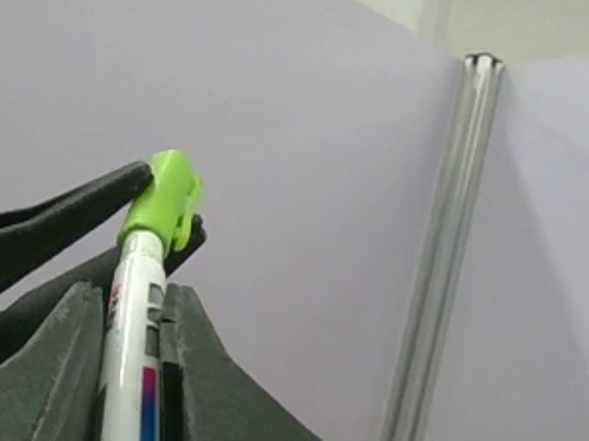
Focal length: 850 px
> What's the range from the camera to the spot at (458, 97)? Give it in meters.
0.998 m
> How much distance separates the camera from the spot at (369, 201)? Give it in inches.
35.8 in
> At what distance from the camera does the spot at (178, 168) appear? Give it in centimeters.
19.4 cm
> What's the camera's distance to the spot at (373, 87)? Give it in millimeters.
917 mm
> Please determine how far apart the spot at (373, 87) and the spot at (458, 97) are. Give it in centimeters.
12.9 cm
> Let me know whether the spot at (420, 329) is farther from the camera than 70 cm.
Yes
